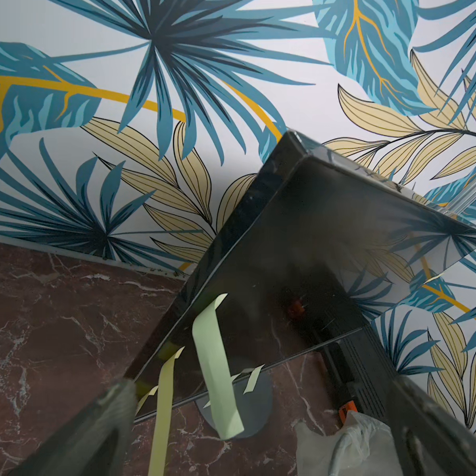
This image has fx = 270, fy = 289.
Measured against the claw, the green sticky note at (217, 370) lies left.
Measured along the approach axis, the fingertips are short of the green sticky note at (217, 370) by 3.6 centimetres.
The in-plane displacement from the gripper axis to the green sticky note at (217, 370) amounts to 2.4 centimetres to the left and 3.7 centimetres down.
